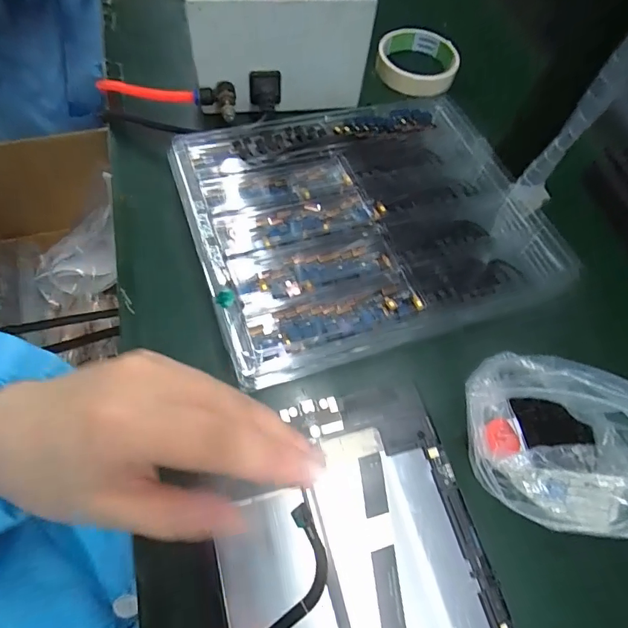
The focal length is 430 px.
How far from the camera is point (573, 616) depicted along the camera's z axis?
1.401ft

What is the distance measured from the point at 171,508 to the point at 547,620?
45.7 cm

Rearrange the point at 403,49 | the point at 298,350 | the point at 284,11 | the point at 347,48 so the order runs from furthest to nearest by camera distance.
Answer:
1. the point at 403,49
2. the point at 347,48
3. the point at 284,11
4. the point at 298,350

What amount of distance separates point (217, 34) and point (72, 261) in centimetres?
52.7

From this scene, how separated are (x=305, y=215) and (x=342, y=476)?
0.198 m

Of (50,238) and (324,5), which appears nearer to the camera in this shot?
(324,5)

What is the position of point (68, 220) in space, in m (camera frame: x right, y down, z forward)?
(-0.416, -0.159, 0.731)

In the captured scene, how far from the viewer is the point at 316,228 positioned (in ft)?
1.113

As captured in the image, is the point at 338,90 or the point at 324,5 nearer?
the point at 324,5

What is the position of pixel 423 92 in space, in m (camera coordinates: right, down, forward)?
(0.118, -0.240, 0.466)

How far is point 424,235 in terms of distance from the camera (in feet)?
1.112

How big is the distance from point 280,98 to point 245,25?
0.256 ft

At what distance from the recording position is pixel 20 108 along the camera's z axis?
750mm

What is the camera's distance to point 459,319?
1.092 feet

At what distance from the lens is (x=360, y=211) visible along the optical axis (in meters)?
0.349

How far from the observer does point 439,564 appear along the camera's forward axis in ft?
0.804

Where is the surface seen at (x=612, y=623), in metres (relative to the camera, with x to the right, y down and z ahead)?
(0.285, 0.295, 0.412)

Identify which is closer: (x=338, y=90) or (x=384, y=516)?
(x=384, y=516)

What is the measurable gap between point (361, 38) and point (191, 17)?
149mm

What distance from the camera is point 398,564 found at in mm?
241

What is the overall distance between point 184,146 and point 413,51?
0.307 metres

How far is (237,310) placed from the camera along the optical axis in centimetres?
29.6

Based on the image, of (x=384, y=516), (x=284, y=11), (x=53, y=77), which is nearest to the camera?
(x=384, y=516)
